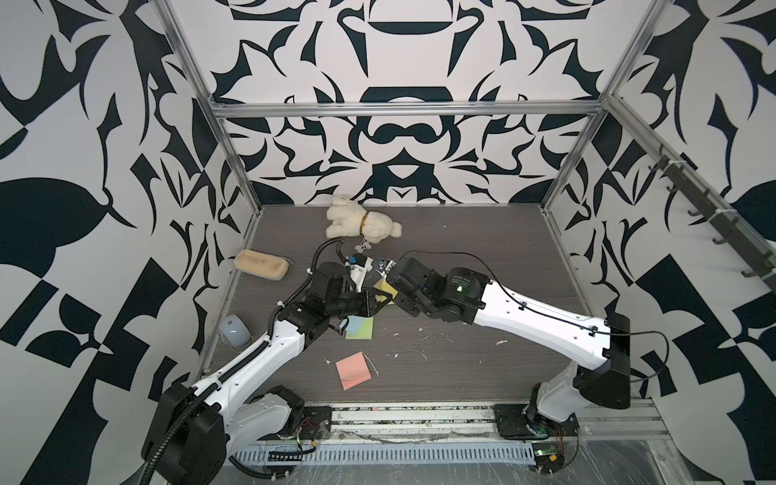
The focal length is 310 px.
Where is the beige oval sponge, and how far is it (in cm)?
(271, 266), 99.0 cm
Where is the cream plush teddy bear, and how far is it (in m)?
(345, 217), 1.053 m
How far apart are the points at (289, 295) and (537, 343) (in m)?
0.46
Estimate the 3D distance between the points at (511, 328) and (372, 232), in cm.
63.5
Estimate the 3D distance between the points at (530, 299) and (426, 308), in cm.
17.0
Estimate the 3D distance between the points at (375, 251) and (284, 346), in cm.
59.3
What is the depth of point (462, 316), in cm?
48.2
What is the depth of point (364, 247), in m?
1.09
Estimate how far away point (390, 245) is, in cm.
111.1
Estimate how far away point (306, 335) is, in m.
0.56
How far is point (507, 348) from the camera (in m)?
0.88
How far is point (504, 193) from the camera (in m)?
1.23
